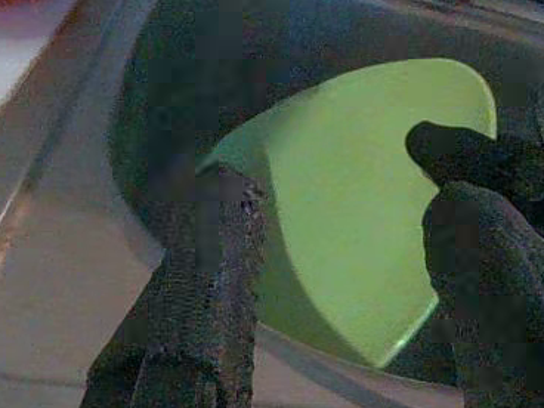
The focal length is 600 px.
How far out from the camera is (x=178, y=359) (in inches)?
2.50

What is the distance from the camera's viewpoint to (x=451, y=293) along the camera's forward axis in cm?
9.1

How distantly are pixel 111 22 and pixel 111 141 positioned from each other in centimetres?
10.3

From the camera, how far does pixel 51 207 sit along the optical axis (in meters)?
0.180

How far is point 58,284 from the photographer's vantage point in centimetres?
15.8

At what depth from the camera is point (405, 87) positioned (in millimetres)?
314

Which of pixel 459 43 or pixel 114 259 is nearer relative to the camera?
pixel 114 259

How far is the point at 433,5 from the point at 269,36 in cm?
14.0

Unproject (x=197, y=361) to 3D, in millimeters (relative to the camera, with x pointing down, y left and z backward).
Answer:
(17, 8, -63)

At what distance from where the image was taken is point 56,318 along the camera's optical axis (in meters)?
0.150

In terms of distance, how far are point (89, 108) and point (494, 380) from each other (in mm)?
195

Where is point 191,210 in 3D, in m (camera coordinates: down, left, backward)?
(0.001, 0.012, -0.087)

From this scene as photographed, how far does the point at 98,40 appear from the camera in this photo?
0.277 m

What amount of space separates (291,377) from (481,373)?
3.17 inches

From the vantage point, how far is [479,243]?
3.30 inches

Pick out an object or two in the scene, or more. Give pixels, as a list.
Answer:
- green plate (342, 198)

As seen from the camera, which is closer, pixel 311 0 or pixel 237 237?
pixel 237 237

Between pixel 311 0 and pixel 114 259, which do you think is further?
pixel 311 0
